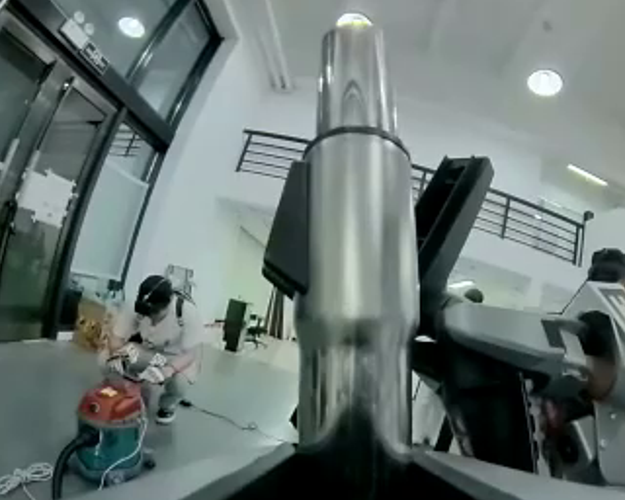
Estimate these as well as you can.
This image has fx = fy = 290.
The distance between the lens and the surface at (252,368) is 3.99 m.
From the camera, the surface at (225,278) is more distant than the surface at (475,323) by 5.87 m.
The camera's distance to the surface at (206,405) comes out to 2.23 m.
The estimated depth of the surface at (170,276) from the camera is 4.01 m.
